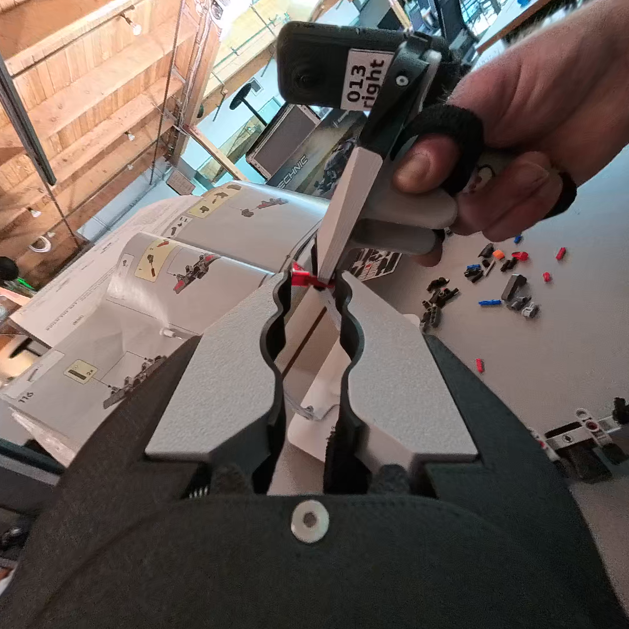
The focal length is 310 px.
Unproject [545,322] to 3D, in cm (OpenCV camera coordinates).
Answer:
(21.9, 0.6, 29.5)

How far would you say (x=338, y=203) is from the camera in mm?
145

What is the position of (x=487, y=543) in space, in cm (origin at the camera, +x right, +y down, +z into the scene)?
(2.6, 3.4, 4.8)

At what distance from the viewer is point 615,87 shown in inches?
5.72

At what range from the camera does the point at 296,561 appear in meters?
0.046

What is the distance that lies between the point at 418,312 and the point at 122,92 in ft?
21.266

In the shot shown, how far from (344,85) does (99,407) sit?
344mm

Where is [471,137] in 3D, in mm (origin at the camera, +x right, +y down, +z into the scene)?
(72, -82, 140)

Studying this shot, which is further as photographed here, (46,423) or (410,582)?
(46,423)

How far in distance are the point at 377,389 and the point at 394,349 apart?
0.055ft

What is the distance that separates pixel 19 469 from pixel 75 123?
5.774 meters

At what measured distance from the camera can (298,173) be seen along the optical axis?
0.714 m

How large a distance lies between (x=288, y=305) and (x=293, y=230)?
0.937 feet

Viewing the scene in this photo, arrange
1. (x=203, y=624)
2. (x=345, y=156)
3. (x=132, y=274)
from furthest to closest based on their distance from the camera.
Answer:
(x=345, y=156) → (x=132, y=274) → (x=203, y=624)

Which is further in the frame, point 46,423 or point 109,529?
point 46,423

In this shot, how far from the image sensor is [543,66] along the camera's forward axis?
0.142 metres

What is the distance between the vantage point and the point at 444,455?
0.064 meters

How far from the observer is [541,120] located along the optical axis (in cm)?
15.2

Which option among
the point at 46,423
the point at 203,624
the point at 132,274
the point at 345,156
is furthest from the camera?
the point at 345,156

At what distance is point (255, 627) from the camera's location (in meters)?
0.041

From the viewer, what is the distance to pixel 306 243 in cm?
38.1

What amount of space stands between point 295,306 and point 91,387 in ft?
0.720

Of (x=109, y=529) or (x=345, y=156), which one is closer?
(x=109, y=529)
